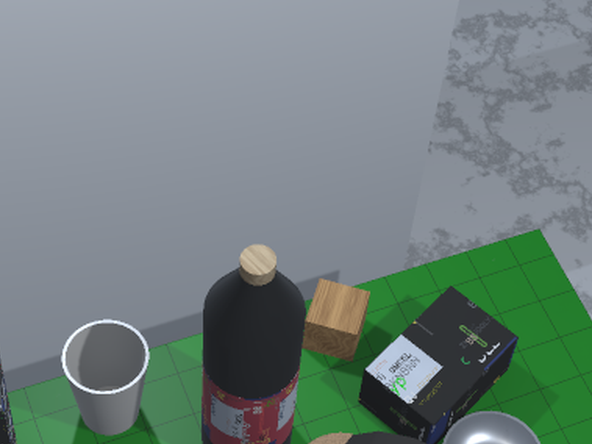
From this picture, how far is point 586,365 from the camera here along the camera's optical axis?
1.567 metres

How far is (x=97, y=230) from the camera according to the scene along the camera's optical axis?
182.9cm

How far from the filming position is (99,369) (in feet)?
4.908

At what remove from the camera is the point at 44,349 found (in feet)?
6.550

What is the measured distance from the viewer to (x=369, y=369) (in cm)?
147.3

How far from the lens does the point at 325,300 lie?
60.31 inches

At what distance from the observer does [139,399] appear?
146.5 cm

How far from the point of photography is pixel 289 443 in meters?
1.486

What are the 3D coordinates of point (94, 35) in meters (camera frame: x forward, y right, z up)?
(1.555, -0.203, 0.189)

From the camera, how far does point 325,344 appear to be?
1.542m
